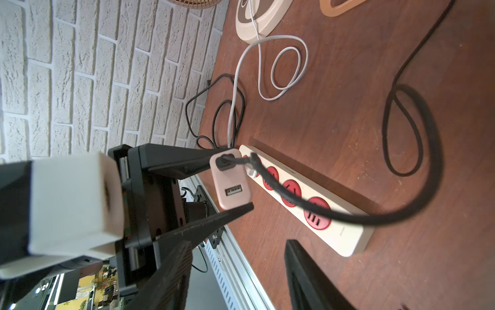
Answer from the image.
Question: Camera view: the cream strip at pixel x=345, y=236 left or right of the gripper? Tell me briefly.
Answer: I'd say right.

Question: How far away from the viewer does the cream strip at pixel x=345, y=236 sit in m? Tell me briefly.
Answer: 0.188 m, roughly.

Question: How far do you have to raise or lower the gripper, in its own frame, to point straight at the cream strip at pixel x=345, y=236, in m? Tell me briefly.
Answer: The gripper should go 0.072 m down.

